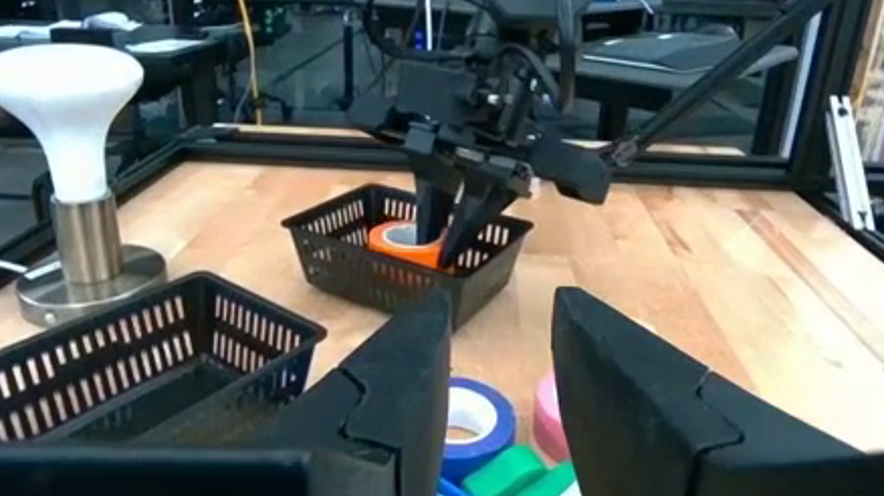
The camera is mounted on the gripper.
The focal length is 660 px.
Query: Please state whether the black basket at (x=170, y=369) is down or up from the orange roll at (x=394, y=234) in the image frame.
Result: down
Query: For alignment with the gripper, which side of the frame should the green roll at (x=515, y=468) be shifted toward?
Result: left
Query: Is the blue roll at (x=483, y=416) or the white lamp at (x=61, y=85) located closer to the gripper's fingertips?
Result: the blue roll
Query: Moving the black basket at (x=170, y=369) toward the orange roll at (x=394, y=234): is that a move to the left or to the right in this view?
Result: right
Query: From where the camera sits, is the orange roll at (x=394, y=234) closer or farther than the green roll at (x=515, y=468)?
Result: farther
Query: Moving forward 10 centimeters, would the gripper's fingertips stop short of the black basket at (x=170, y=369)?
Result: yes
